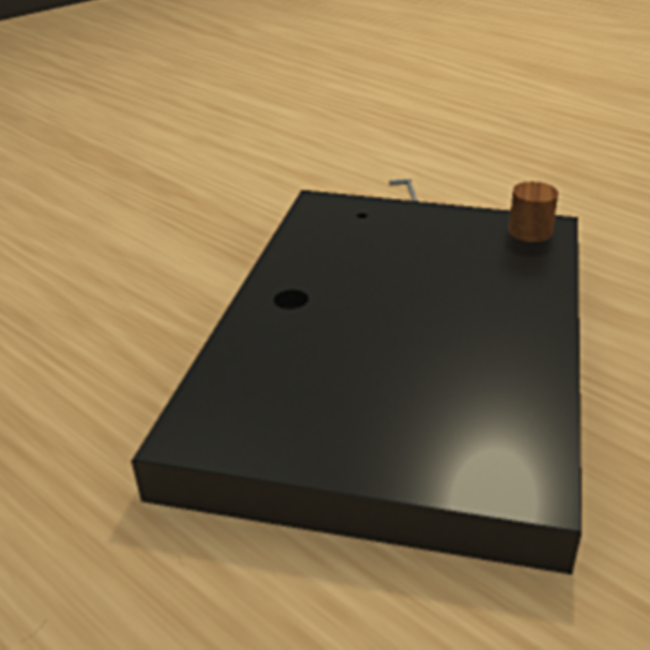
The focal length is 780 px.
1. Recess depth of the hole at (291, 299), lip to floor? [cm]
0.8
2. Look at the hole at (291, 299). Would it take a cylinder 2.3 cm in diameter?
No.
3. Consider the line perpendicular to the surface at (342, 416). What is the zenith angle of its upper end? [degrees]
0
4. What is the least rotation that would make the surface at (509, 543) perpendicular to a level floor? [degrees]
0
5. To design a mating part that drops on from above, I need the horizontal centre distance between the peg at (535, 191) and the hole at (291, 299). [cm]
12.4
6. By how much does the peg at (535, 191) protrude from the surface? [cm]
2.1
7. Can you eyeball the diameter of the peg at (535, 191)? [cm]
2.1
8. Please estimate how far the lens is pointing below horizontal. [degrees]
36
